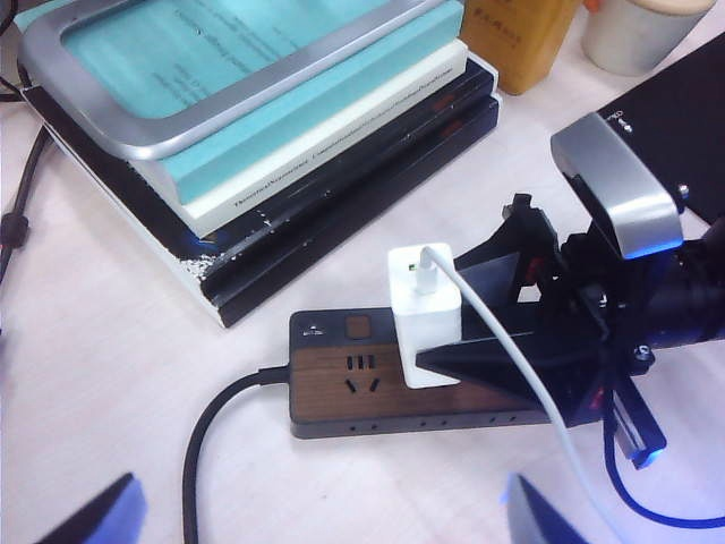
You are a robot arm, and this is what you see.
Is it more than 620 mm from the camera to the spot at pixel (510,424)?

No

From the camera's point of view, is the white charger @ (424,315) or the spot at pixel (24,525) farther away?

spot at pixel (24,525)

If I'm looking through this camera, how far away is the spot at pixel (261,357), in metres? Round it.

0.34

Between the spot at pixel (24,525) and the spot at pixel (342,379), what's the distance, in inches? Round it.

7

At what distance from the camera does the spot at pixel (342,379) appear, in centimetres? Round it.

30

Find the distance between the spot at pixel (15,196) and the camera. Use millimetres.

384

